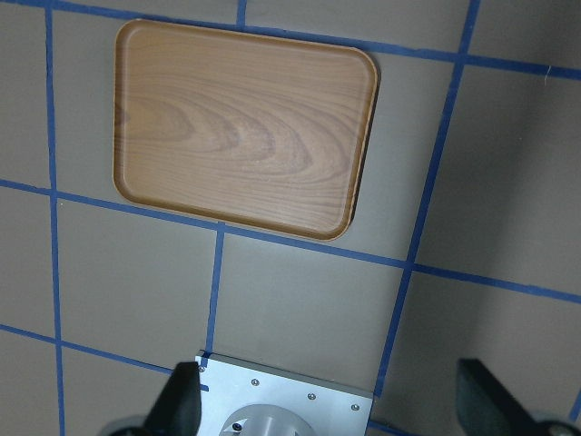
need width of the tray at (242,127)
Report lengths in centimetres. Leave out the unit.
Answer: 30.9
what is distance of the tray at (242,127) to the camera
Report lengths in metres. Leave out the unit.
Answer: 0.497
